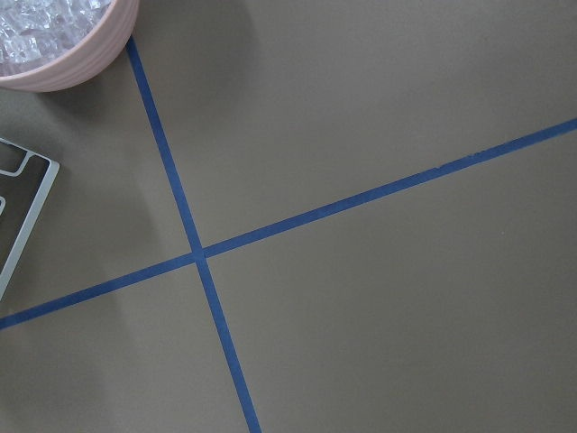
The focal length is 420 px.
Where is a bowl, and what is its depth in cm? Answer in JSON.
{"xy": [88, 58], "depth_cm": 32.7}
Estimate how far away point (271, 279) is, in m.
0.38
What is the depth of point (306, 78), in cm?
39.7
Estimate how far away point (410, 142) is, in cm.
38.9
